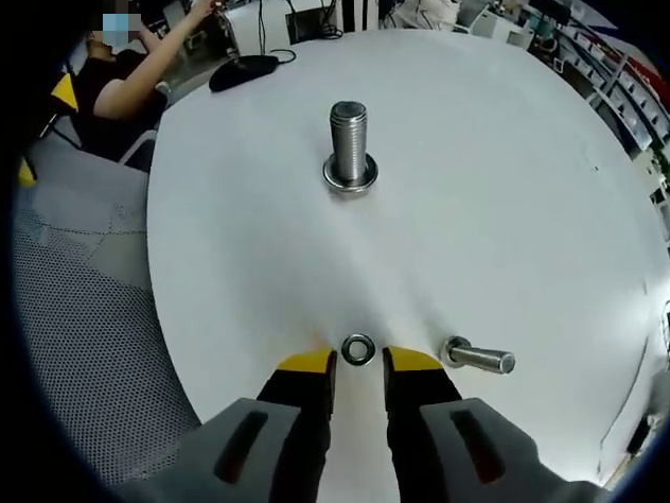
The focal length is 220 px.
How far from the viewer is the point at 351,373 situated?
117 mm

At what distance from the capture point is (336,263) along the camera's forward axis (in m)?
0.139

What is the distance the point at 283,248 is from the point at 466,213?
133 millimetres

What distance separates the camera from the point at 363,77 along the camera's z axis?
0.681ft

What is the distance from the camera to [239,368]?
12.3 cm

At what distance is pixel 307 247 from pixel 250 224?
4.9 centimetres

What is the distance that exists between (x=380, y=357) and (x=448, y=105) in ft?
0.824

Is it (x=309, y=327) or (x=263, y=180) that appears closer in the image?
(x=309, y=327)

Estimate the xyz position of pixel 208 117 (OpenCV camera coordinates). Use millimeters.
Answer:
(-167, -172, 216)

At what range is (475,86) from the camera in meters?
0.199

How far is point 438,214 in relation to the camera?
14.3cm

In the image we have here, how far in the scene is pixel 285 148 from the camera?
17.6 centimetres

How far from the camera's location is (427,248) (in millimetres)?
136

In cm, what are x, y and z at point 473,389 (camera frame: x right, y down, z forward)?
(8.8, 9.0, 10.3)

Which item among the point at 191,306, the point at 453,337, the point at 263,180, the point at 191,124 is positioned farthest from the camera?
the point at 191,124

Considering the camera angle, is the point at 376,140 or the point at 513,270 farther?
the point at 376,140

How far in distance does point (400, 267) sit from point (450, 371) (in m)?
0.075

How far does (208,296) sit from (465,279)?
0.585 feet

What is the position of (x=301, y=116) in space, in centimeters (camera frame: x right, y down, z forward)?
(-3.5, -13.3, 18.9)

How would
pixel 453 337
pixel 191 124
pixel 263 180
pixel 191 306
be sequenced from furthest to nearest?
pixel 191 124, pixel 263 180, pixel 191 306, pixel 453 337

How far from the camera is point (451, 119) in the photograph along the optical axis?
17.4 centimetres

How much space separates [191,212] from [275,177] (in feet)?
0.275
